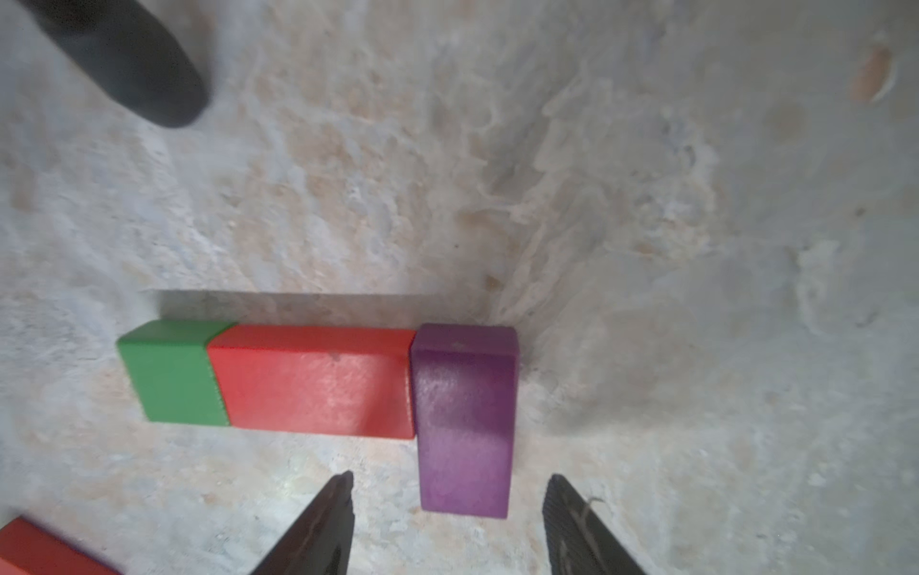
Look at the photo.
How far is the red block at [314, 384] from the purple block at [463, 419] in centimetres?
4.6

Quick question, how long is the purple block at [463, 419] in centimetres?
6.0

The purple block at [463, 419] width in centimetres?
2.9

